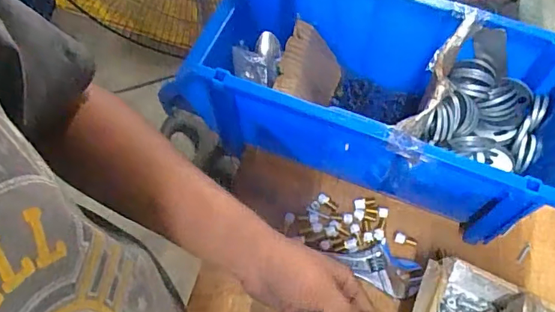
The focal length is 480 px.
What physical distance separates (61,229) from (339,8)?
437 mm

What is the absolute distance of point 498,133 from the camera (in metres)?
0.547

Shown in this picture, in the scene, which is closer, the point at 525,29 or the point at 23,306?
the point at 23,306

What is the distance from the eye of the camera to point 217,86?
48.9cm

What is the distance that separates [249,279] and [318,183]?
0.771ft

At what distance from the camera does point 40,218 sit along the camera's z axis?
0.831 ft

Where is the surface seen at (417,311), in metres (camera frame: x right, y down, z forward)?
(0.143, 0.158, 0.478)

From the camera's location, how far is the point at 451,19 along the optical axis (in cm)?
52.6

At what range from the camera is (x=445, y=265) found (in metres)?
0.487

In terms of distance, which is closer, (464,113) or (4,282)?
(4,282)

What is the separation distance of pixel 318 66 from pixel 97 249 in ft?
1.331

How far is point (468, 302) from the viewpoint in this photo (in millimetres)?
539

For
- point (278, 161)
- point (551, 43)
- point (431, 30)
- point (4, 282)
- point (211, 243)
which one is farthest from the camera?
point (278, 161)

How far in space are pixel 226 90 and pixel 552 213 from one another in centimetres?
44.2

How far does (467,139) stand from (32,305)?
47.4 cm

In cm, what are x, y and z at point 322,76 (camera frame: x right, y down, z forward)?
(6.0, -10.6, 62.6)

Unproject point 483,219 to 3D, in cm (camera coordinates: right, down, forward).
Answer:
(22.8, 7.1, 51.2)

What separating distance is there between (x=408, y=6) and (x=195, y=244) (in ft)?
1.169

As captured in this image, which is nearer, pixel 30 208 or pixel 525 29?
pixel 30 208

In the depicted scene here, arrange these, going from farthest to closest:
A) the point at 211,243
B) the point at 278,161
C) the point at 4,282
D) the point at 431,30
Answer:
the point at 278,161, the point at 431,30, the point at 211,243, the point at 4,282

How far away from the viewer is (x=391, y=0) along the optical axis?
0.541 metres

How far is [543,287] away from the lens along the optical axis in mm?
549

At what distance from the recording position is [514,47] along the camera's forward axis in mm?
518
